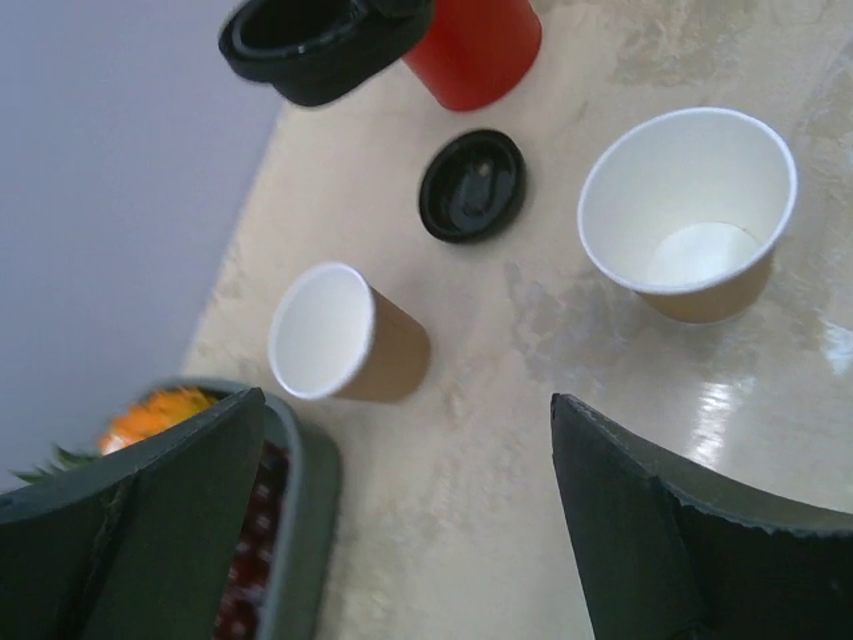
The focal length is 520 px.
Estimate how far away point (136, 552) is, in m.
0.084
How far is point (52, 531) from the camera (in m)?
0.065
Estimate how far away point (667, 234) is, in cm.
31.1
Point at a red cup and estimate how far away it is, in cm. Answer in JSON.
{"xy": [473, 54], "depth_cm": 38.5}
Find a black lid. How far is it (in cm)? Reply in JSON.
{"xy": [315, 47], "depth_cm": 17.1}
